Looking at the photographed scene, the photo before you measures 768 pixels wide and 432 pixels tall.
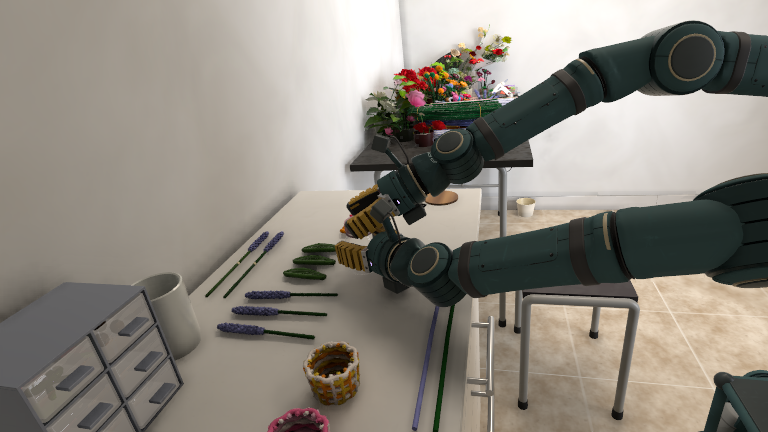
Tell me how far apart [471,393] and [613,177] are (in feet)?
7.15

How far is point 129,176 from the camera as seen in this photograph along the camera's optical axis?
2.112 ft

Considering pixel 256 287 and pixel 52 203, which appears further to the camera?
pixel 256 287

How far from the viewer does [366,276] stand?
738 mm

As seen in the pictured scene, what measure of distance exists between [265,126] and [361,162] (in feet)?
1.83

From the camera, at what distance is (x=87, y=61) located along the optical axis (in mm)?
578

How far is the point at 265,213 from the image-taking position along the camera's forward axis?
40.28 inches

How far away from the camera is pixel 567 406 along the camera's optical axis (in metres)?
1.39

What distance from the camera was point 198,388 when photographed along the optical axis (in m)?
0.54

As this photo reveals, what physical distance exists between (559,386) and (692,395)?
400 millimetres

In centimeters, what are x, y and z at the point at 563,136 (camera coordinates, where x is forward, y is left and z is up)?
(251.5, -104.9, 46.4)

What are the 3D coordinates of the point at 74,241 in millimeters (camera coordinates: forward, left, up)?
(560, 403, -33)

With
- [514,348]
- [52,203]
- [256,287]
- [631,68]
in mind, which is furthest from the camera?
[514,348]

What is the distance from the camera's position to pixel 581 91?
61.8cm

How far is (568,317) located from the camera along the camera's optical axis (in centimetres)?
177.9

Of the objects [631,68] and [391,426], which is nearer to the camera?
[391,426]

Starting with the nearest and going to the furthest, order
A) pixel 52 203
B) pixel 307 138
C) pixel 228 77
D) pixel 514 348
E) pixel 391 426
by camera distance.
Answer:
1. pixel 391 426
2. pixel 52 203
3. pixel 228 77
4. pixel 307 138
5. pixel 514 348

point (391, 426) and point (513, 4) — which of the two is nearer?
point (391, 426)

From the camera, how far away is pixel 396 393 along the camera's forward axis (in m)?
0.50

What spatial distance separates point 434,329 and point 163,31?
2.107ft

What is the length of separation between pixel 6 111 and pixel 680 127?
9.179 ft

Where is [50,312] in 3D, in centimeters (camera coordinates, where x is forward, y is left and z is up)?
(46.0, 35.6, -10.3)

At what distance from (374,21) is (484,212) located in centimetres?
138.3
